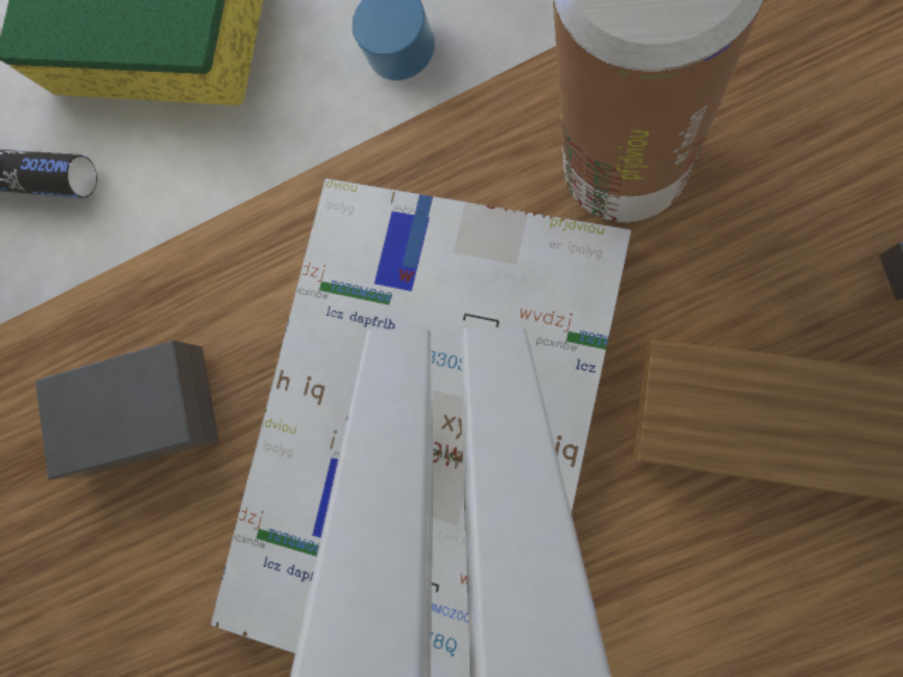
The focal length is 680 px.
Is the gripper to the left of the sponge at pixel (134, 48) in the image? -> no
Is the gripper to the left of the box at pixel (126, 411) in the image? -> no
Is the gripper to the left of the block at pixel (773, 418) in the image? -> yes
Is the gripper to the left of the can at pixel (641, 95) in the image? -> yes
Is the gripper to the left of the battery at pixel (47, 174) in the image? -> no
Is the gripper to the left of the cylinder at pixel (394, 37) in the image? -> no
